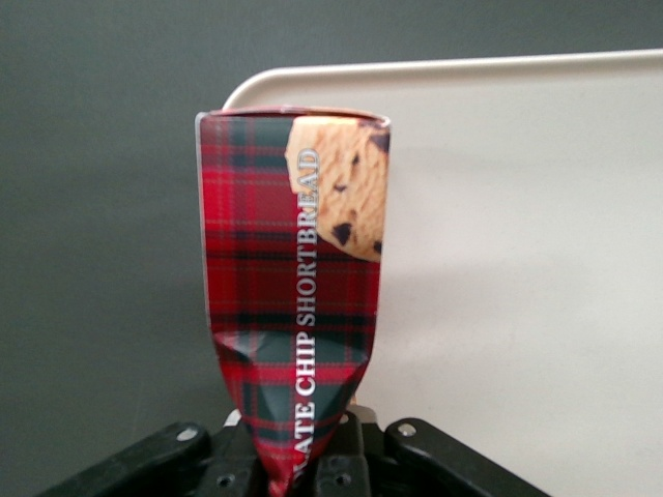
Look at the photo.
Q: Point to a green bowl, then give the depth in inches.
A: can't see any green bowl
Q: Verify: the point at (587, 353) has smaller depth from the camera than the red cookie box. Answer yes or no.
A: no
